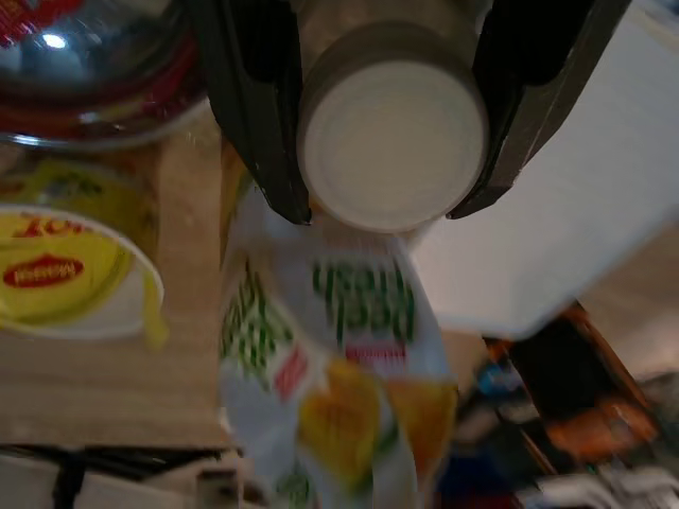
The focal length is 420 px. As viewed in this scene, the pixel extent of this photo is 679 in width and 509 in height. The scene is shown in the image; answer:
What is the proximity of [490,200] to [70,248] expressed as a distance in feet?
0.65

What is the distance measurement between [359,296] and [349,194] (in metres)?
0.06

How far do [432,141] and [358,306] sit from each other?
68mm

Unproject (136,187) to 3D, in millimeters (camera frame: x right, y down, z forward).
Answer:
(-99, -37, 204)

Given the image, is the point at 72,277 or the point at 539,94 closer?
the point at 539,94

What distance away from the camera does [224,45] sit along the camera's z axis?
59 millimetres

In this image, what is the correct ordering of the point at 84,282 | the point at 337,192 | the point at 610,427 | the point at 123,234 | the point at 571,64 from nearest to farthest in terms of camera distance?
the point at 571,64 < the point at 337,192 < the point at 123,234 < the point at 84,282 < the point at 610,427

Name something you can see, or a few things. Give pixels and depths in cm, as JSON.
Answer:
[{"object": "white lid", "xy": [394, 144], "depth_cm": 7.5}]

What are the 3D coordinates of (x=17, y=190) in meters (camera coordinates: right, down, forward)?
(-0.127, -0.029, 0.164)

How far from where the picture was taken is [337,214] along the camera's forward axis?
8.7 centimetres

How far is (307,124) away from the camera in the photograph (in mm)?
73

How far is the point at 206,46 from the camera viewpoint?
6.0cm

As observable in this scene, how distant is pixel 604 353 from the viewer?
0.31 m

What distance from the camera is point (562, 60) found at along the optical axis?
0.202 ft

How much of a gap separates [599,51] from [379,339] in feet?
0.31

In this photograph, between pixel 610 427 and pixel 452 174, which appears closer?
pixel 452 174

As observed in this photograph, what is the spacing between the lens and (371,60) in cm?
6.6

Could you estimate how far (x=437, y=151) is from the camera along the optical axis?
7.6cm
